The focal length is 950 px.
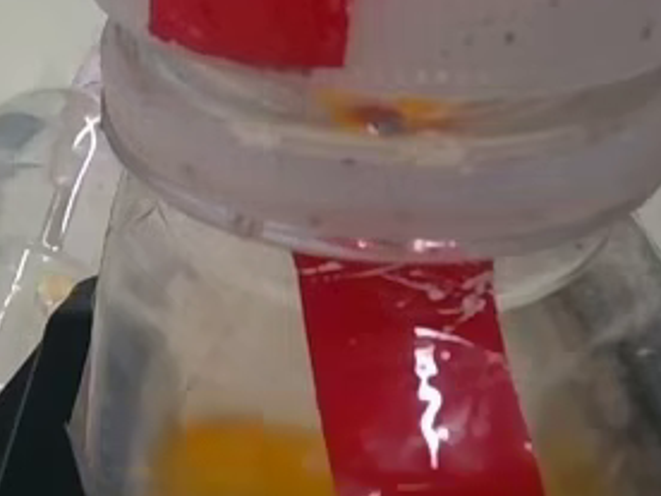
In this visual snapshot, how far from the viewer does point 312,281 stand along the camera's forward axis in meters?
0.060

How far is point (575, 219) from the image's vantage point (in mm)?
61

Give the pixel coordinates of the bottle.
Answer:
(420,439)

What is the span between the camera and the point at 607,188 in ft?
0.200

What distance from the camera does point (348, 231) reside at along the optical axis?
5.9 cm

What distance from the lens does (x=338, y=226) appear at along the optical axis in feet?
0.192

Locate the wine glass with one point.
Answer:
[5,255]
